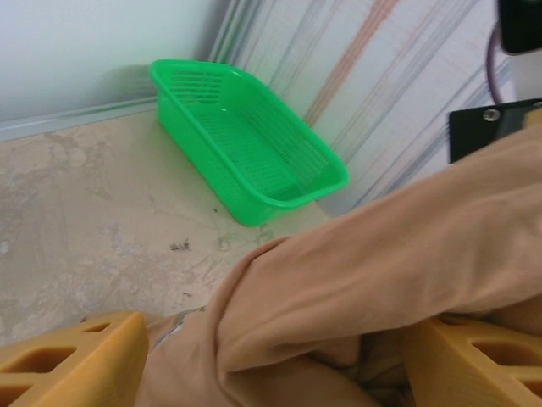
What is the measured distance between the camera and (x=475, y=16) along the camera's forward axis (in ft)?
1.68

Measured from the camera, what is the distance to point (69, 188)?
44.3cm

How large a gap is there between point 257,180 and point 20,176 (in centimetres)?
37.3

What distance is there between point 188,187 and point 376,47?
0.42 m

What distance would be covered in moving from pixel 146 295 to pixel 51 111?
1.368 feet

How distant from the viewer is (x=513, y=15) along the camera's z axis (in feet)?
0.41

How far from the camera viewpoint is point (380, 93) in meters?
0.62

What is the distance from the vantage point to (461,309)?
0.236ft

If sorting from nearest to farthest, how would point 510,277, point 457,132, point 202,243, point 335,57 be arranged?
point 510,277 → point 457,132 → point 202,243 → point 335,57

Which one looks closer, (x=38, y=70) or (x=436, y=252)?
(x=436, y=252)

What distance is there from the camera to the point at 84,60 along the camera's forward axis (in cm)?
57.2

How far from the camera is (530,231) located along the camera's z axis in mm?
64

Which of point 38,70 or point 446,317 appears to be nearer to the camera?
point 446,317

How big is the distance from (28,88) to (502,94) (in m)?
0.77

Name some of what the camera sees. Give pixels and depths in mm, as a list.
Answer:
- shirt (381, 263): 75 mm

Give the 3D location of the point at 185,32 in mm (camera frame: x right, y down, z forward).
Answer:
(-179, -368, 717)

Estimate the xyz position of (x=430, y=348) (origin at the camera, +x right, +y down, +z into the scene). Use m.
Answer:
(0.038, 0.035, 0.077)

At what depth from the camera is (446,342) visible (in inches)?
2.77
